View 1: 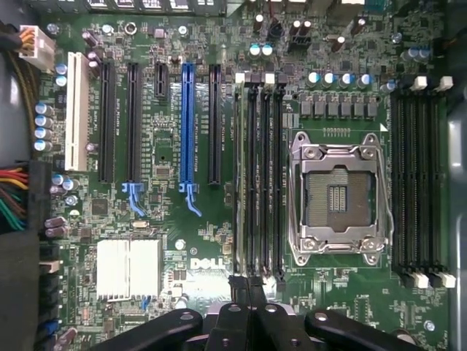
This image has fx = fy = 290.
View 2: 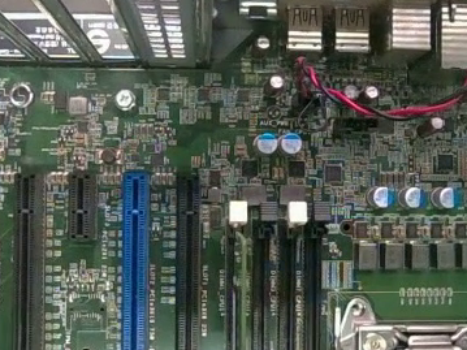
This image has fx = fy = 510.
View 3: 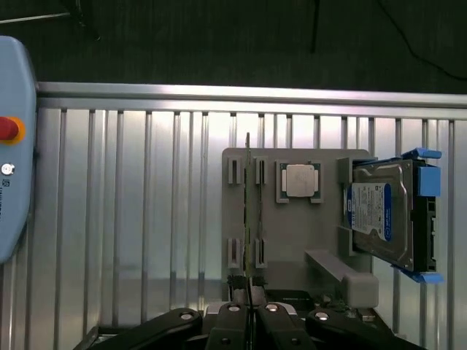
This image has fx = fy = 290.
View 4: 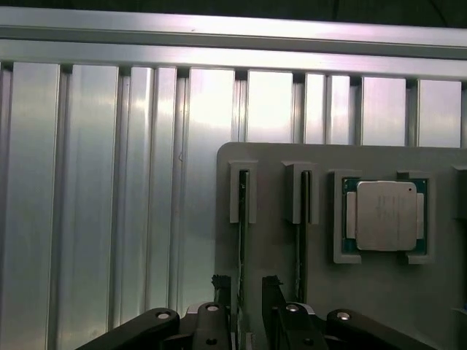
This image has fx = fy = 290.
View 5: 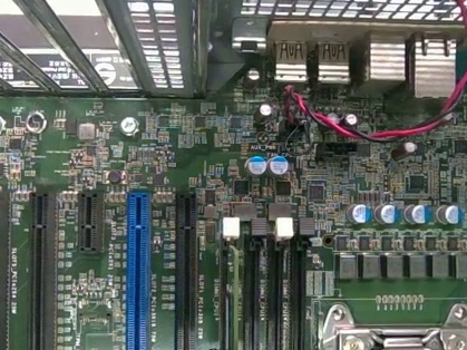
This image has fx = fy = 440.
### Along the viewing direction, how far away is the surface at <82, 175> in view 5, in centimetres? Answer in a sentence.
Its depth is about 19.2 cm.

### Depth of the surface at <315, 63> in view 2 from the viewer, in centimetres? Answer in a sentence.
It's 20.8 cm away.

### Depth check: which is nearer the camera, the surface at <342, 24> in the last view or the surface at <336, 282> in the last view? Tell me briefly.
the surface at <342, 24> in the last view

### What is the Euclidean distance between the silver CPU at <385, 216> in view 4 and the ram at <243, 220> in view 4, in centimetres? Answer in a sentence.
My estimate is 8.8 cm.

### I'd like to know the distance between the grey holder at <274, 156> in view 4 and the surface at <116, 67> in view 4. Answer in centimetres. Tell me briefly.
Straight line: 12.4 cm.

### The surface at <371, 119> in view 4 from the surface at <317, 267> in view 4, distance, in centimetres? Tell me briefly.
Just about 10.8 cm.

